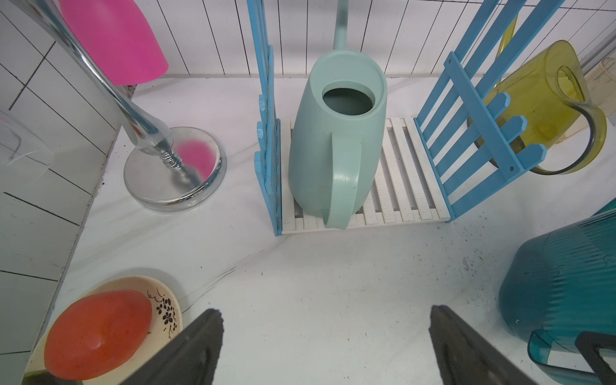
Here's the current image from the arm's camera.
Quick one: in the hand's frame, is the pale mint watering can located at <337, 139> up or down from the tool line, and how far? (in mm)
up 38mm

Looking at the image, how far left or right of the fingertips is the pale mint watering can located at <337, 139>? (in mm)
right 20mm

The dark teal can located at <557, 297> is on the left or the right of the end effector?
right

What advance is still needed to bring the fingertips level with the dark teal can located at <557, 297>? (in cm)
approx. 10.7cm

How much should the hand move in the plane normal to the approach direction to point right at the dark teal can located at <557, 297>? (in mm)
right 279mm, down 126mm

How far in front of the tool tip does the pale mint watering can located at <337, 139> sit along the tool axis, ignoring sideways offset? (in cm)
approx. 13.9cm

